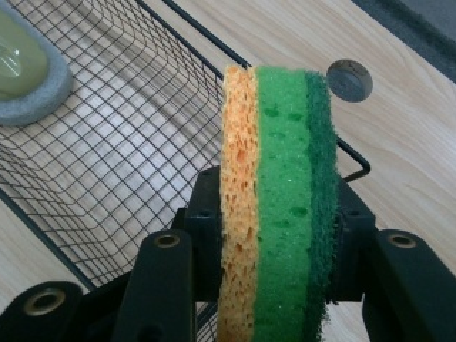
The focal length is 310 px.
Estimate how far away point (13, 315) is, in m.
0.05
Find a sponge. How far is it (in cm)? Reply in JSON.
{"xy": [277, 170], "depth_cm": 7.3}
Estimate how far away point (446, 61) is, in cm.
109.6
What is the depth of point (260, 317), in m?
0.07
